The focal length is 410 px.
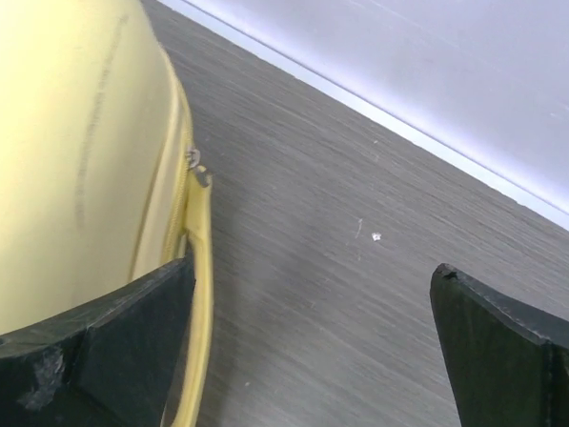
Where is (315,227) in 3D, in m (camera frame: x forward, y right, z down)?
(0.358, 0.028, 0.012)

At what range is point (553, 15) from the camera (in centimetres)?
26.1

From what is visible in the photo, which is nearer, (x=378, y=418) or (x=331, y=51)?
(x=378, y=418)

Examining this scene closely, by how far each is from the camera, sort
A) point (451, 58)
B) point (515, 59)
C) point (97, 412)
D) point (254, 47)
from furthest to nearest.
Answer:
point (254, 47) > point (451, 58) > point (515, 59) > point (97, 412)

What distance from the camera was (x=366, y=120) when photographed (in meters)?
0.397

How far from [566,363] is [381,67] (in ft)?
1.196

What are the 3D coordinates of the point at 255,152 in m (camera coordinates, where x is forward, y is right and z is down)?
(0.380, -0.025, -0.055)

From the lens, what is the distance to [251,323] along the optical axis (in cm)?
32.8

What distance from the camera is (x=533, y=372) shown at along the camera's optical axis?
7.4cm

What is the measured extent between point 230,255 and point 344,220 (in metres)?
0.103

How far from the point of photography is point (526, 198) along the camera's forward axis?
37.8 centimetres

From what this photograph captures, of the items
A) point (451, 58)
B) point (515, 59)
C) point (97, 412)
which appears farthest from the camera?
point (451, 58)

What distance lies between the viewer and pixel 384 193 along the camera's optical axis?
37.2cm

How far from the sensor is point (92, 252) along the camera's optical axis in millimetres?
185

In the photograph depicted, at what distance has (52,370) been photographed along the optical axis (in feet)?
0.241

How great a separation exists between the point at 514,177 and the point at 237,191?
0.869 ft

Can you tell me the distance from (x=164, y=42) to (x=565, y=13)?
345mm

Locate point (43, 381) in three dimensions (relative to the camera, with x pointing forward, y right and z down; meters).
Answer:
(0.071, -0.040, 0.028)

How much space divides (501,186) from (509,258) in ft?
0.236

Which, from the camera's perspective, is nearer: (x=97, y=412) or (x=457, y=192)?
(x=97, y=412)

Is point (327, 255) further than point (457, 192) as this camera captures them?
No

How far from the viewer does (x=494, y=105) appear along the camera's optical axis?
347 millimetres

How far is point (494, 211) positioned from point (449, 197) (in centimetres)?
4.5
